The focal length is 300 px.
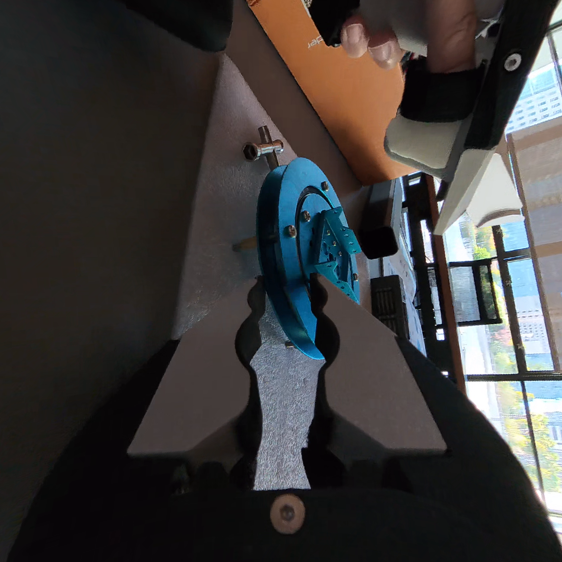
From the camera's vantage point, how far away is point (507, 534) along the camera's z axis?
1.80 inches

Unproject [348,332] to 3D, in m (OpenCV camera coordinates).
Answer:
(0.022, 0.017, 0.095)

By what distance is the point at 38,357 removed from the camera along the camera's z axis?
0.279 ft

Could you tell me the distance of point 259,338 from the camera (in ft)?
0.355

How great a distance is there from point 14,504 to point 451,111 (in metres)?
0.224

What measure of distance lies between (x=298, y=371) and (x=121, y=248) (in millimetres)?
131

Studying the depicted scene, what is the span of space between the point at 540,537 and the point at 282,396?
0.140 metres

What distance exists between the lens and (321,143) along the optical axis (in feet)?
1.068

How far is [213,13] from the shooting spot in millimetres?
143

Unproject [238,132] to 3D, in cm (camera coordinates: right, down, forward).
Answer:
(-2.5, -8.8, 19.0)

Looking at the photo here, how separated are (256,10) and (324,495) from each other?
29.6cm

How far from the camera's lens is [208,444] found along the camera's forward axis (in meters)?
0.063

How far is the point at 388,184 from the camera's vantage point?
1.532 feet

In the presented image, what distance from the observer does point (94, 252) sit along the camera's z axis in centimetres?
10.4

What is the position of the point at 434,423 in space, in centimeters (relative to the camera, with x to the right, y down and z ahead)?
(3.5, 3.3, 6.5)

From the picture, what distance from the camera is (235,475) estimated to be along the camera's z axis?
0.128 m
